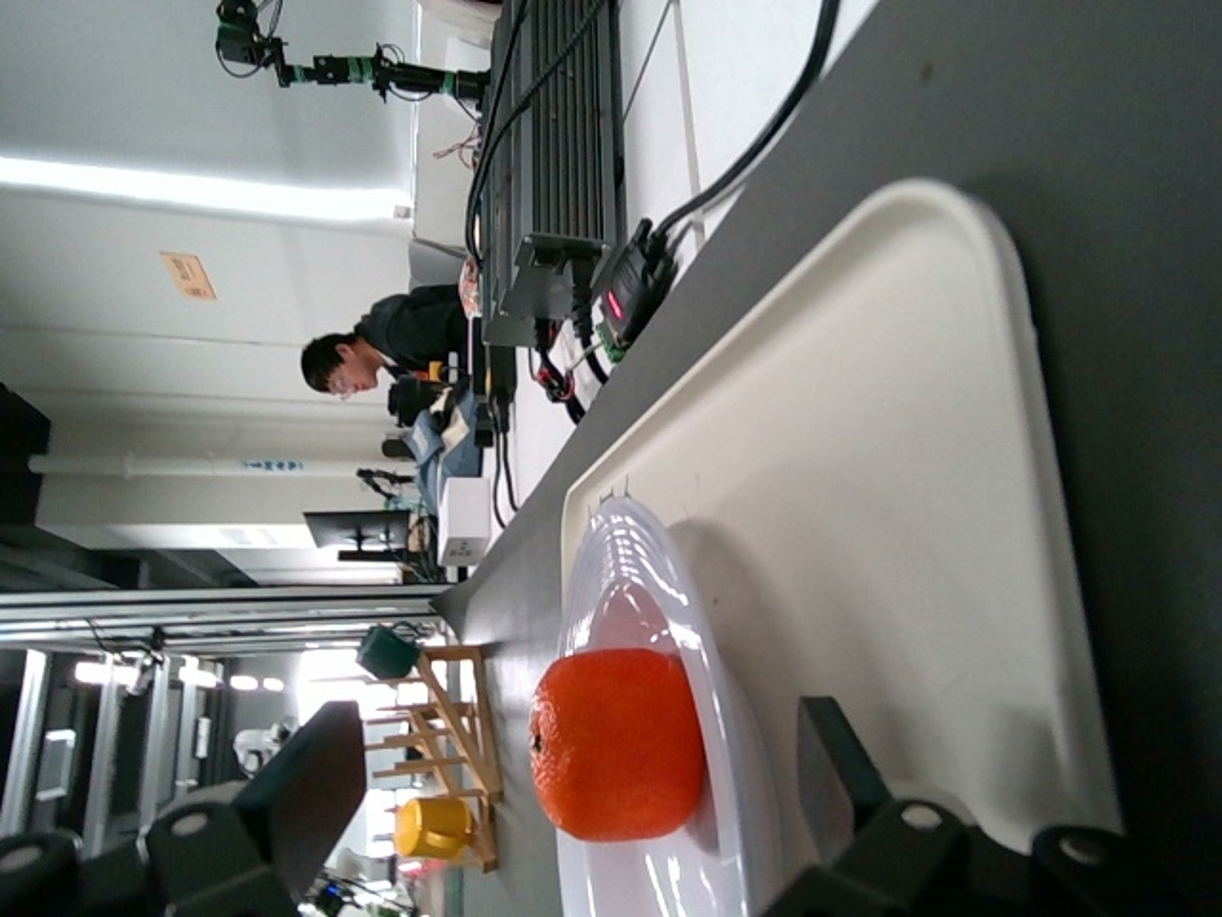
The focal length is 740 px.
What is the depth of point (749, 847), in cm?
20.6
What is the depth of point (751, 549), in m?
0.24
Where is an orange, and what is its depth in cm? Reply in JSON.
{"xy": [617, 749], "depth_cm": 25.0}
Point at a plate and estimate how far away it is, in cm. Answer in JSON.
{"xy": [631, 597], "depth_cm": 31.0}
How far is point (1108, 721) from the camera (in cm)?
12.0
